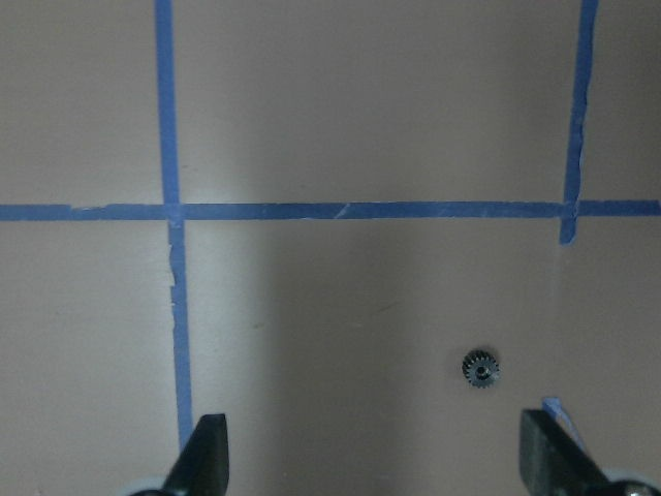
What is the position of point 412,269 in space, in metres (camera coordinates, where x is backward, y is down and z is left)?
(-0.301, 0.012, -0.050)

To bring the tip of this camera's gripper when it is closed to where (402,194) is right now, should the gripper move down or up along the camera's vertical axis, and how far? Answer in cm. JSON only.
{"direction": "up", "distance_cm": 9.1}

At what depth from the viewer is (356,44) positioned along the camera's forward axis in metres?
0.279

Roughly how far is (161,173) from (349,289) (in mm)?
136

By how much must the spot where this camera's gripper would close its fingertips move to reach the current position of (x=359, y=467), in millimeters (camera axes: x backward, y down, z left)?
(-165, 90, -6)

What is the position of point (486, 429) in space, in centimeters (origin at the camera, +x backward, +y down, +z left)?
(-32.0, 12.0, -10.3)

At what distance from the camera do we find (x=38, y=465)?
32.7 centimetres

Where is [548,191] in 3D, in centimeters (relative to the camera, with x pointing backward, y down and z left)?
(-29.2, -3.6, -13.2)

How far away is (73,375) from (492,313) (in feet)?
0.905

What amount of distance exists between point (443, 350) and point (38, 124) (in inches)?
11.29

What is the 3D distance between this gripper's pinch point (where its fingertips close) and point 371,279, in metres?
0.148

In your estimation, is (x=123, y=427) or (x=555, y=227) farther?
(x=123, y=427)

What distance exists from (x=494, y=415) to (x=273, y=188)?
208mm

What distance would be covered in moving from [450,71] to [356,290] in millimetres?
143

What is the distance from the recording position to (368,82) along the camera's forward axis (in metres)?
0.282

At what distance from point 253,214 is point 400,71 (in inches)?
4.80

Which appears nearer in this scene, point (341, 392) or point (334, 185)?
point (334, 185)

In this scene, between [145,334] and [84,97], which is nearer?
[84,97]

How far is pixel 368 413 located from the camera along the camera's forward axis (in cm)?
31.8

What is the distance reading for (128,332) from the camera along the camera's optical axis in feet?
1.016

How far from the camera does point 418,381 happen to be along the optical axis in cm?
31.4

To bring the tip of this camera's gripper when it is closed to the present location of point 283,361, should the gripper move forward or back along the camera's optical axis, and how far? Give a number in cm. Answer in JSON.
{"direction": "forward", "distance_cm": 15.2}

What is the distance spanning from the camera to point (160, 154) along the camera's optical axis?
290mm

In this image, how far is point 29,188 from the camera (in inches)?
11.58

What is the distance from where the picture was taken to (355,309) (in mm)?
306
